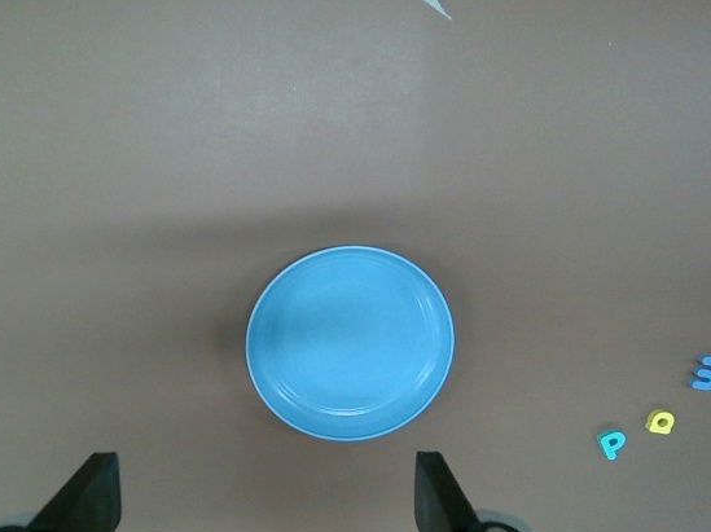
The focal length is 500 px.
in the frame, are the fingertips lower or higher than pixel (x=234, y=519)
higher
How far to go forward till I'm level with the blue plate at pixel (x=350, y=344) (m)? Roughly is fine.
0.33 m
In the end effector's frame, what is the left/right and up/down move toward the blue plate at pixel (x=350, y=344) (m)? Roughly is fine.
right by 0.06 m, then down by 0.04 m
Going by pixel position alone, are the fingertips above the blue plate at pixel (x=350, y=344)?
no
